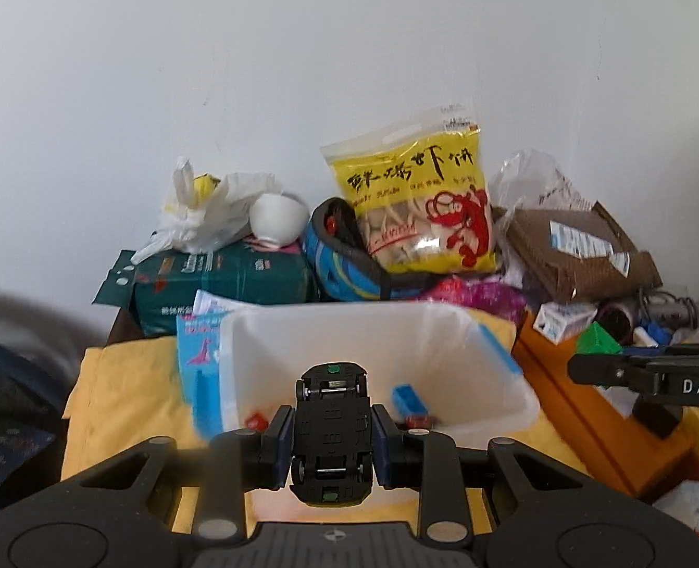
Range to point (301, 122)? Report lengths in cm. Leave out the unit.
63.7
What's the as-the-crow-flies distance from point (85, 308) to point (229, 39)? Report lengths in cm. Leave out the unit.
61.0
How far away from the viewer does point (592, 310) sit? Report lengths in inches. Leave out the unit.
21.0
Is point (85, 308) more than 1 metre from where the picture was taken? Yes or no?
No
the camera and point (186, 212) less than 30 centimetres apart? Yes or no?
No
